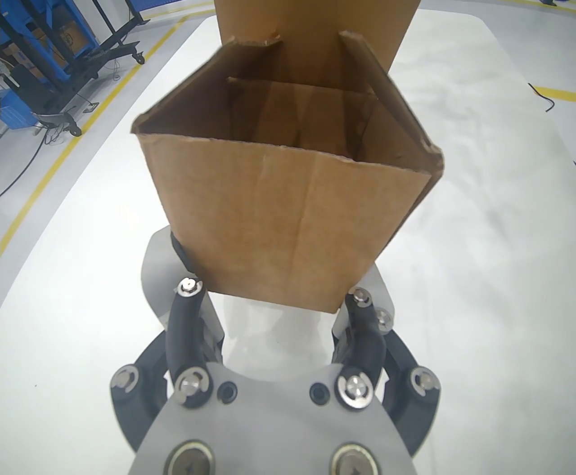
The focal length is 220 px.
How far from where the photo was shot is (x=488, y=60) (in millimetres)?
288

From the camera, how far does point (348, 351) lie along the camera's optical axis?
0.071 m

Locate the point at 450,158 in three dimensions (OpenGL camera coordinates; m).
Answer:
(0.184, 0.088, -0.216)

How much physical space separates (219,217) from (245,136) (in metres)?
0.073

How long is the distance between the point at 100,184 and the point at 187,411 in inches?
12.36

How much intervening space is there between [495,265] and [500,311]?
38 millimetres

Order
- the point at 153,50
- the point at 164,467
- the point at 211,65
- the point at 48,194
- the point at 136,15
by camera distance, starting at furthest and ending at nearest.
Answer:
the point at 136,15 → the point at 153,50 → the point at 48,194 → the point at 211,65 → the point at 164,467

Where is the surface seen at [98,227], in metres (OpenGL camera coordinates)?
(-0.198, 0.016, -0.233)

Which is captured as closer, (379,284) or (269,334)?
(379,284)

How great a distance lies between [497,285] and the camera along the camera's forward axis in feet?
0.517

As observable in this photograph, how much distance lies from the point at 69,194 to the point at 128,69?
2.533m

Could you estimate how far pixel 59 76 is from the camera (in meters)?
1.635

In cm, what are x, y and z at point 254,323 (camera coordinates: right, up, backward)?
(-1.7, -6.4, -16.9)

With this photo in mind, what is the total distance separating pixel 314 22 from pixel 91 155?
1.846 metres

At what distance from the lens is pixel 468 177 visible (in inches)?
8.00

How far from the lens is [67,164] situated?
1.374 metres

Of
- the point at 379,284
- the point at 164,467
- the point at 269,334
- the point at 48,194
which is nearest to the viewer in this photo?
the point at 164,467

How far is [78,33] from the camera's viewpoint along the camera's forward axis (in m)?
1.895

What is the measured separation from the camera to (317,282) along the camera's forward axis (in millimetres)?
91

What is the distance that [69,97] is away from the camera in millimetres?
1590

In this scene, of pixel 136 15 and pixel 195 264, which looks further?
pixel 136 15

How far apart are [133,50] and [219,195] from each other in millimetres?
2736

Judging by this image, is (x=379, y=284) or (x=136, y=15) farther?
(x=136, y=15)
